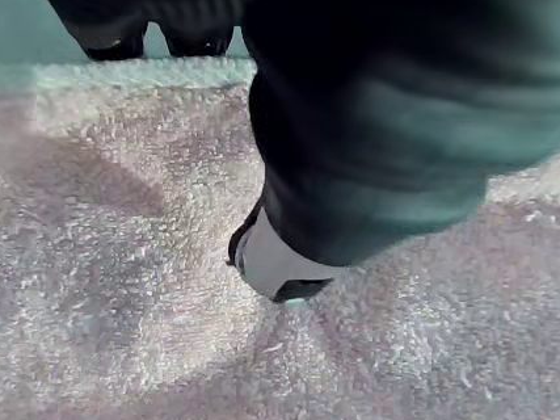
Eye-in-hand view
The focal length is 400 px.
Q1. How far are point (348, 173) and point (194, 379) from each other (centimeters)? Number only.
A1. 11.1

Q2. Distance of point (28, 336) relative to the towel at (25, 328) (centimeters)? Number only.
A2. 0.3

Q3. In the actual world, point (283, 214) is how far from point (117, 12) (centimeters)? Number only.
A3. 6.0

